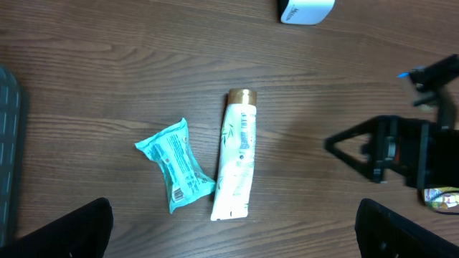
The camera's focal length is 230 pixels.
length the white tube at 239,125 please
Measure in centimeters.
20.8 cm.

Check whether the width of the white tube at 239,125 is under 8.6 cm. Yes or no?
Yes.

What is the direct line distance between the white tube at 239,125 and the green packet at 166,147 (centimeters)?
11.7 cm.

